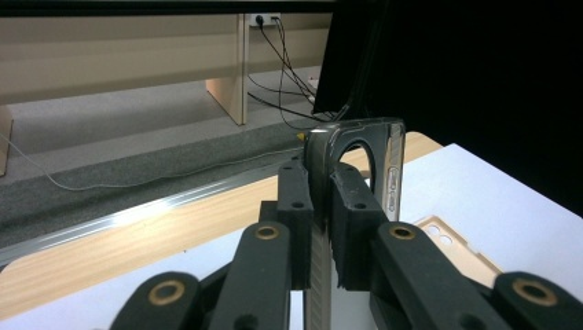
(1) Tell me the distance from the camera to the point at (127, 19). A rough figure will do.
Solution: 127cm
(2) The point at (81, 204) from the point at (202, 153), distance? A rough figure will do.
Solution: 60cm
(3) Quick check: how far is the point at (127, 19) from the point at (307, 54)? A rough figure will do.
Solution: 98cm
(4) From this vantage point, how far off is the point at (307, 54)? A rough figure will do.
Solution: 183cm
